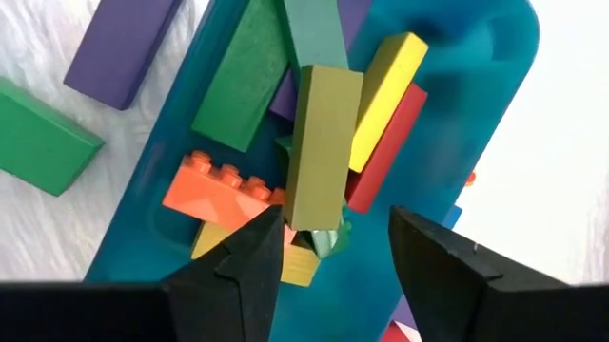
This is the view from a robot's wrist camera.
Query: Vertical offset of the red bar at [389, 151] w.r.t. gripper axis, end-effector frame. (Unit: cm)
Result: 0.6 centimetres up.
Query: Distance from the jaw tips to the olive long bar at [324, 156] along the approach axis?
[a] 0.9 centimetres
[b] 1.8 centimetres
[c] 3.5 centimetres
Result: [c]
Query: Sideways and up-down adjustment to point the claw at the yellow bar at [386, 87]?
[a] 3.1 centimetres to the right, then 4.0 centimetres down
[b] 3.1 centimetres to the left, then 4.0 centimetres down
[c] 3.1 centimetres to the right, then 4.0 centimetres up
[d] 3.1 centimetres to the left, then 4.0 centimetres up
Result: [c]
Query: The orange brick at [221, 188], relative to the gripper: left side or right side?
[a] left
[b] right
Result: [a]
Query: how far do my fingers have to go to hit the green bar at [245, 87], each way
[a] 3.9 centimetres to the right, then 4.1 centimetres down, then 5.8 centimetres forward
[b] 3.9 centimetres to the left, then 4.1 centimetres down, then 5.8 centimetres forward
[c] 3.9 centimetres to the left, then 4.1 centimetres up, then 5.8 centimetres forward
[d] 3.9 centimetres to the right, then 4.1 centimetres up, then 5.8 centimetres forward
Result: [c]
